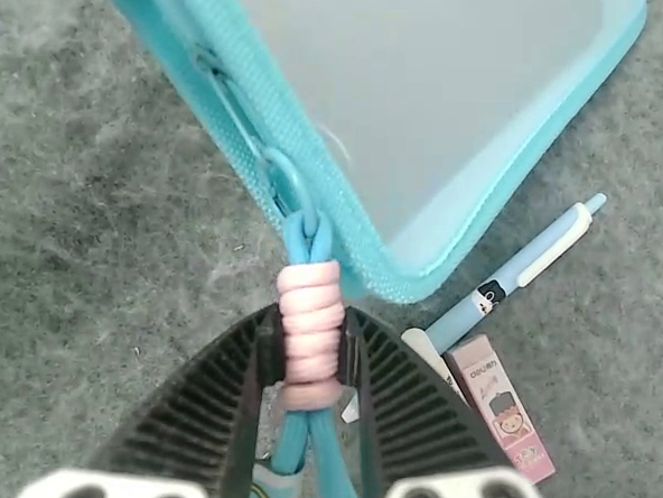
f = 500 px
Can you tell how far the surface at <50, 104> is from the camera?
19.4 cm
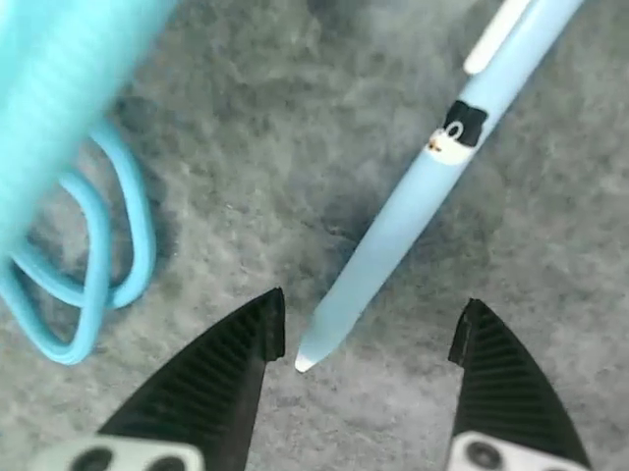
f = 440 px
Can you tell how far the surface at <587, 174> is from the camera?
11.2 cm
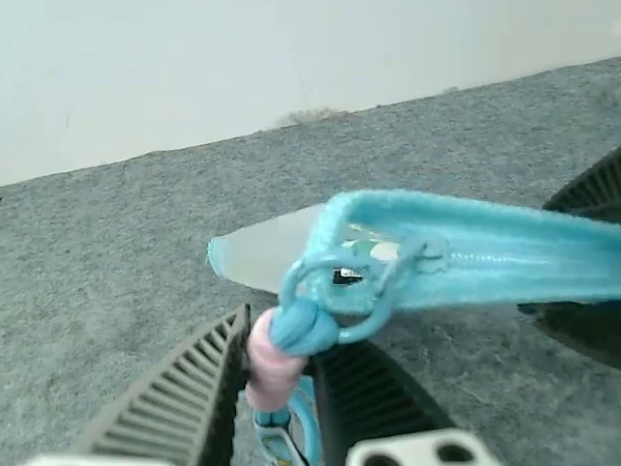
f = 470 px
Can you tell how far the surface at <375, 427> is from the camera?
8.4 cm
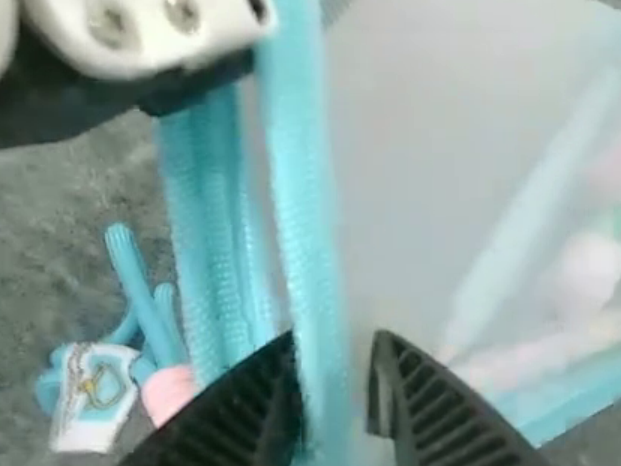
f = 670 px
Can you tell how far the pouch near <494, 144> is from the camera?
20.1 cm
